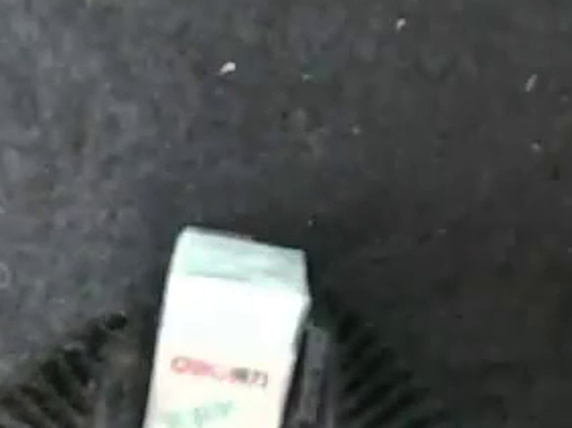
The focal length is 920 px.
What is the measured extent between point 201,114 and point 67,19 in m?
0.023

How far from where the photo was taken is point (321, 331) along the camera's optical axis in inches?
4.96

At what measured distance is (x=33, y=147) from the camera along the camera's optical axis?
137mm

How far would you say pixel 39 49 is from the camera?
0.131m

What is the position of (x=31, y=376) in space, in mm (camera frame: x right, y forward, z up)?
(-32, 115, -20)

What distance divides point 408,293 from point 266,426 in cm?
3.2

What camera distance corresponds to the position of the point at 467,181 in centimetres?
13.6

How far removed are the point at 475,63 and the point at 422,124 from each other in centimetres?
1.1

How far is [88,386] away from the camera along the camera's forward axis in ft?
0.375

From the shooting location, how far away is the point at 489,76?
13.0 centimetres

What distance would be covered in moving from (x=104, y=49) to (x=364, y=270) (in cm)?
5.1

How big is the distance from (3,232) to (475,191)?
0.073m

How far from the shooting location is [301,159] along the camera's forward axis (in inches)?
5.35

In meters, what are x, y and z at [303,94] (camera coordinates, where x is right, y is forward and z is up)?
(0.002, 0.132, 0.017)

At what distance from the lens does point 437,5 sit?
0.417ft

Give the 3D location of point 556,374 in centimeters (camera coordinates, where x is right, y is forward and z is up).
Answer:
(4.2, 14.6, -2.5)

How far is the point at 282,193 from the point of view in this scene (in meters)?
0.138

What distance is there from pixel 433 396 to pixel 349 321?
0.019 meters
